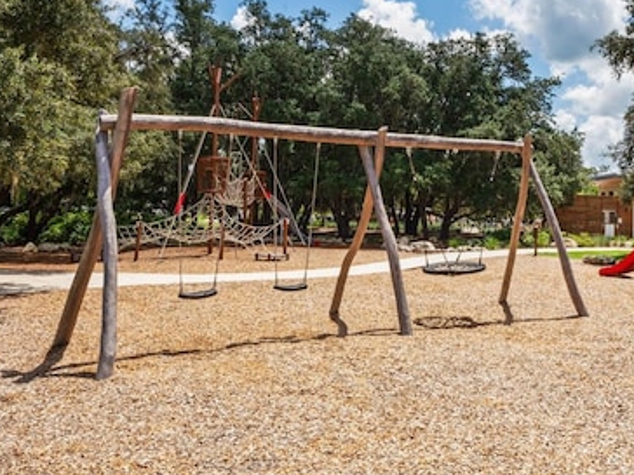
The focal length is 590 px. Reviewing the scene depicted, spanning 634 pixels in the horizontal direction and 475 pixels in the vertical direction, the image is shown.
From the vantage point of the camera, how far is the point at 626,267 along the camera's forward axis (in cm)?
1279

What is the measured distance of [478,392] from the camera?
14.4 feet

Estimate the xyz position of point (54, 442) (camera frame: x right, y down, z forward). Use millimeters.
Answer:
(-1536, 1209, 3742)

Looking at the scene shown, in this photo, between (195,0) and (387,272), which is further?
(195,0)

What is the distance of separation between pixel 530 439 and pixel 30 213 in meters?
20.1

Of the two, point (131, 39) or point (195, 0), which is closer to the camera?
point (131, 39)

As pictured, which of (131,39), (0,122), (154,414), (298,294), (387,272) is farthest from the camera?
(131,39)

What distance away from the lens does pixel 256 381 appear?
4.76 metres

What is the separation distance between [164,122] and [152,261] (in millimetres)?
9560

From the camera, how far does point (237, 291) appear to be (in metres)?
9.76

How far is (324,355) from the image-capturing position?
18.0 ft

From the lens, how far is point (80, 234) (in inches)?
875

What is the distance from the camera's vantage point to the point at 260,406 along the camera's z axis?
4.22 meters

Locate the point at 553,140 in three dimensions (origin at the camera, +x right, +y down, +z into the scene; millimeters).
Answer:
(9266, -3825, 22281)

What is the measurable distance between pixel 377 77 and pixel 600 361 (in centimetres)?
1830

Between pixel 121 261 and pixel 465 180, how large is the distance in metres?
12.4

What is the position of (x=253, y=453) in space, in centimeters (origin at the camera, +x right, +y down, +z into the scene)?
(-35, 122, 347)

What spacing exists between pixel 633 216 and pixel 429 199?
42.1 feet

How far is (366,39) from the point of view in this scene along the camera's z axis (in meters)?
24.0

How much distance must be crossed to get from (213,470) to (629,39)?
17.9 metres

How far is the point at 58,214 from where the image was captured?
23.0 metres

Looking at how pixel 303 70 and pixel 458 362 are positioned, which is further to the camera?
pixel 303 70

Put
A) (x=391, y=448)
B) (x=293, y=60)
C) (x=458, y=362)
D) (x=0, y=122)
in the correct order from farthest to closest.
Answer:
(x=293, y=60) > (x=0, y=122) > (x=458, y=362) > (x=391, y=448)
